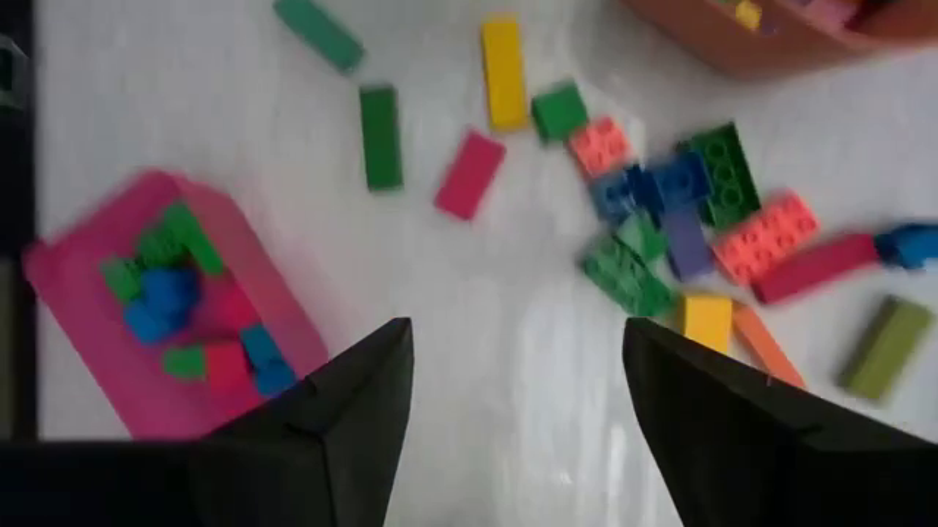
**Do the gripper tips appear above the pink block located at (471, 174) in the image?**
No

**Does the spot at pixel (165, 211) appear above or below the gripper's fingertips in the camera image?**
Above

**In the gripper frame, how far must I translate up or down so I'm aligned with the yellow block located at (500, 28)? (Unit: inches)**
Up by 3.6 inches

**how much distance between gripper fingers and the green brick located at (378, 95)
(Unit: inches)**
About 10.9 inches

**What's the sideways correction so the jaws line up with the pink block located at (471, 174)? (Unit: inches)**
Left by 0.3 inches

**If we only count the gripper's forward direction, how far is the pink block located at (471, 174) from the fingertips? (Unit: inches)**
About 9.4 inches

